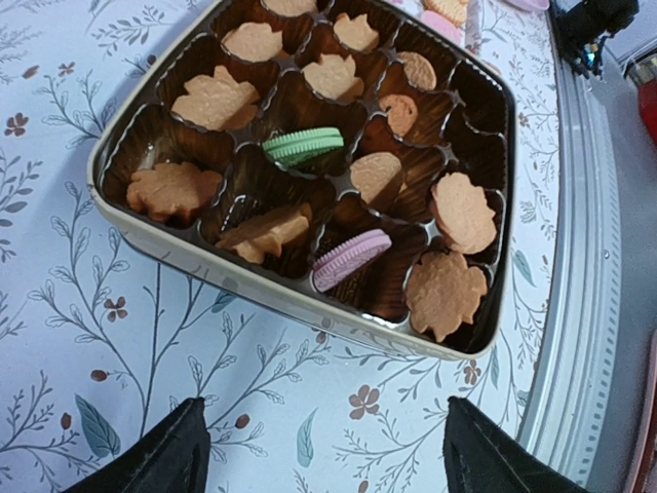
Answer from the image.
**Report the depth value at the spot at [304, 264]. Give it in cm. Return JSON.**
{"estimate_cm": 13.1}

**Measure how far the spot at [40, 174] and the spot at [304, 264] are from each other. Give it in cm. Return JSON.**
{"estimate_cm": 14.8}

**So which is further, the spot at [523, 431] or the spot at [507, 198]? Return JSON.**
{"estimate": "spot at [523, 431]"}

